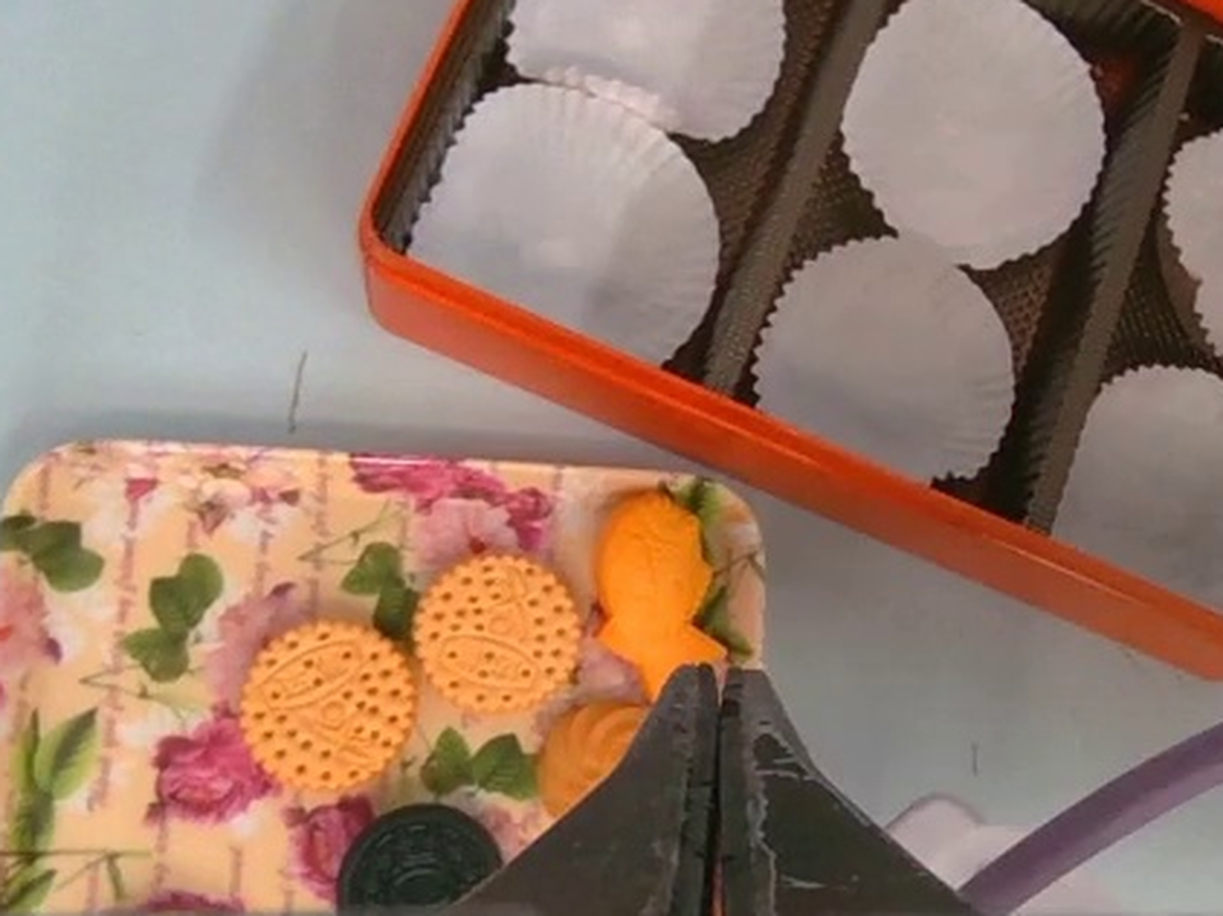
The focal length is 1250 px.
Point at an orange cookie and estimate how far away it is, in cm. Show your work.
Location: (331, 697)
Opposite edges: (241, 707), (415, 707)
Span in pixels = 415 − 241 = 174 px
True span ≈ 4.8 cm
Distance = focal length × true span / span in pixels = 1250 × 4.8 / 174 = 34.5 cm
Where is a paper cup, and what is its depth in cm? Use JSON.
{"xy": [647, 10], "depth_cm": 41.1}
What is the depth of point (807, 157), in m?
0.376
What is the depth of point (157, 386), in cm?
36.3
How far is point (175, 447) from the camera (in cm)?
35.3
